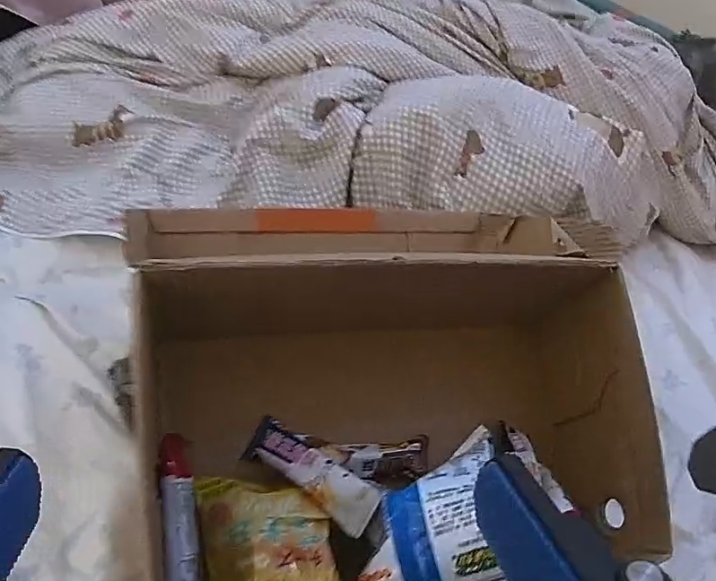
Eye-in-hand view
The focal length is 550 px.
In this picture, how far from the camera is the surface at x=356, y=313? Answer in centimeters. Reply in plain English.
The surface at x=356, y=313 sits about 32.4 cm away.
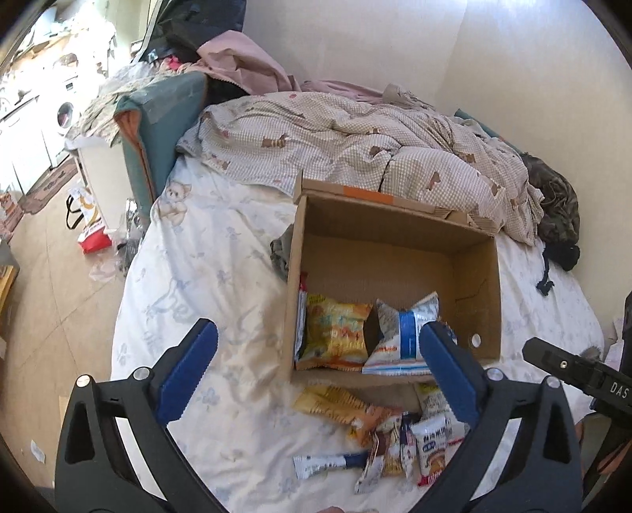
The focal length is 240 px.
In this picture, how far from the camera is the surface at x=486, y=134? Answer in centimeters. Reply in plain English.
The surface at x=486, y=134 sits about 84.3 cm away.
